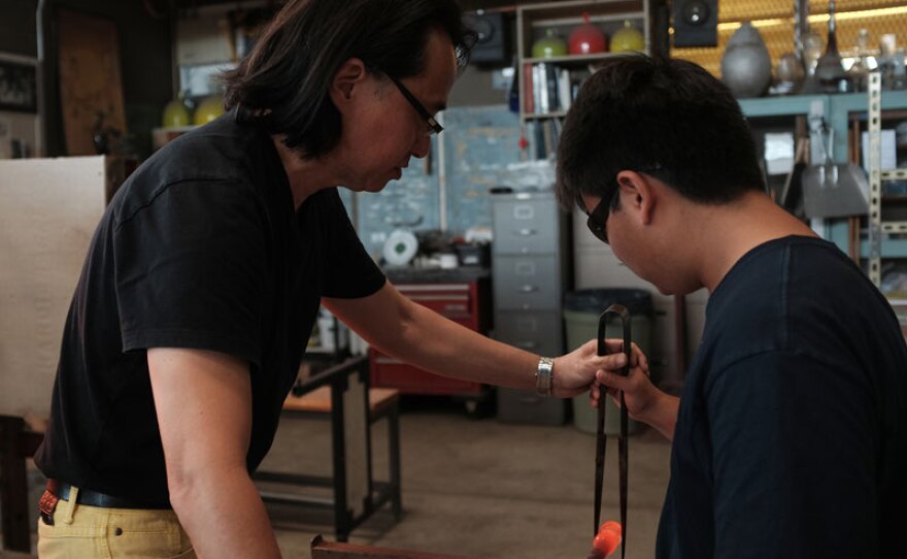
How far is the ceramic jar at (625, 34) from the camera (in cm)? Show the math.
Endpoints: (609, 41), (645, 41)
Real span ≈ 22.0 cm
Span in pixels = 645 - 609 = 36 px
Focal length ≈ 890 px
Distance = focal length · real span / span in pixels = 890 · 22.0 / 36 = 543.9 cm
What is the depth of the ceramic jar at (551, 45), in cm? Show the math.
Endpoints: (531, 49), (567, 49)
Real span ≈ 23.2 cm
Span in pixels = 567 - 531 = 36 px
Distance = focal length · real span / span in pixels = 890 · 23.2 / 36 = 573.6 cm
